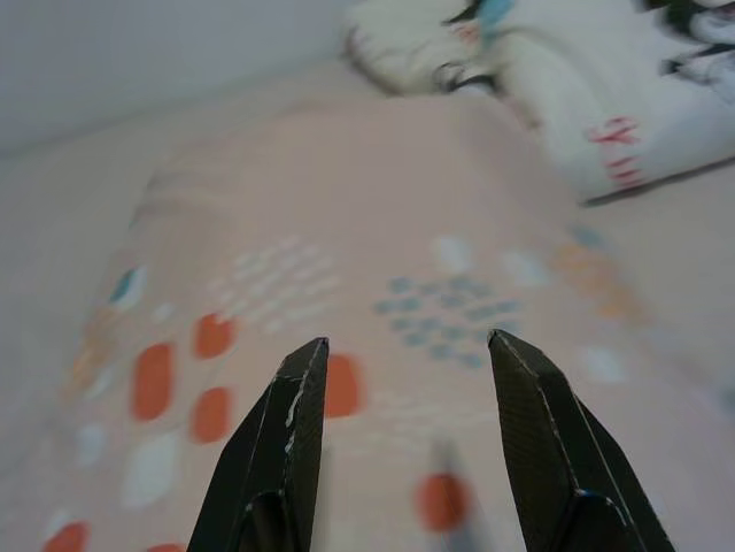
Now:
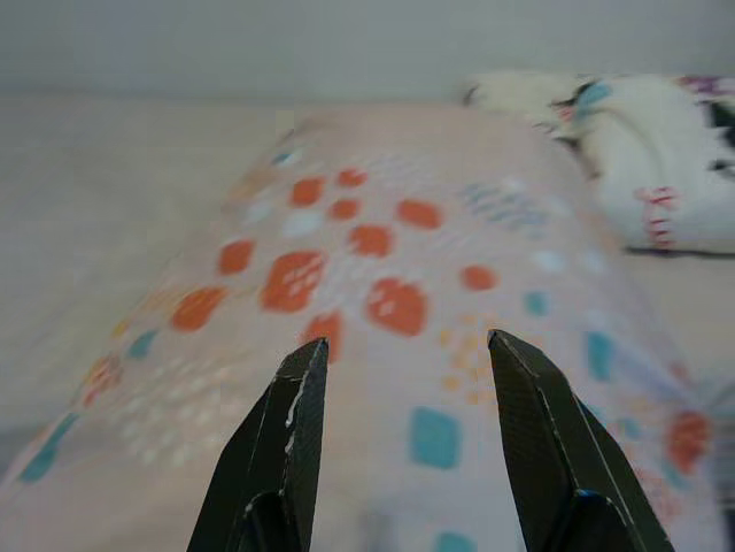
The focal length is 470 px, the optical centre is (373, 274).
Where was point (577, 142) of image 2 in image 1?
[495, 79]
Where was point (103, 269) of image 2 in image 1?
out of view
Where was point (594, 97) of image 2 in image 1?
[496, 13]
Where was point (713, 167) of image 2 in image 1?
[666, 69]
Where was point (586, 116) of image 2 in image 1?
[495, 41]
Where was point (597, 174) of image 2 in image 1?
[536, 123]
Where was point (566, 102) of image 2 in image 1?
[463, 15]
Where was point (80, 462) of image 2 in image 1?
out of view
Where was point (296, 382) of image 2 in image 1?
on the gripper
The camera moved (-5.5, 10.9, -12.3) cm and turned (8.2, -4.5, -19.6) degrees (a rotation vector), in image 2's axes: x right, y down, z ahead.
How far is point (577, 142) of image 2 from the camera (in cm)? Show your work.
Match in image 1: (495, 79)
Lens distortion: small
With the camera's turn undone = (495, 79) rotated by (-8.2, 4.5, 19.6) degrees = (576, 205)
Disparity in y = 205 - 142 = 63 px
Pixels from centre = 205 - 274 = -69 px
Depth = (focal length · move down - pixels from centre · move ahead) / disparity = (470 · 10.9 - (-69) · (-12.3)) / 63 = (5123 - 848.7) / 63 = 4274.3 / 63 = 67.8 cm
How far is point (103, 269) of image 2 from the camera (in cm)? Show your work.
Match in image 1: out of view, so can't triangulate
Depth by eye ≈ 51.4 cm
